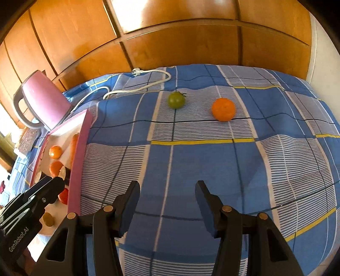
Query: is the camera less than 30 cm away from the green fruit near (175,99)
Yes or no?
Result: Yes.
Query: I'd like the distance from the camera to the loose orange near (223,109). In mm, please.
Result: 183 mm.
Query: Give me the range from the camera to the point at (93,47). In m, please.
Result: 0.313 m.
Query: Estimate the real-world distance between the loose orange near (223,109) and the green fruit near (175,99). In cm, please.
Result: 9.0 cm.
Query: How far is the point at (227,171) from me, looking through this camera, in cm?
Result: 15.1 cm.
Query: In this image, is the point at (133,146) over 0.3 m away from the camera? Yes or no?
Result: No.
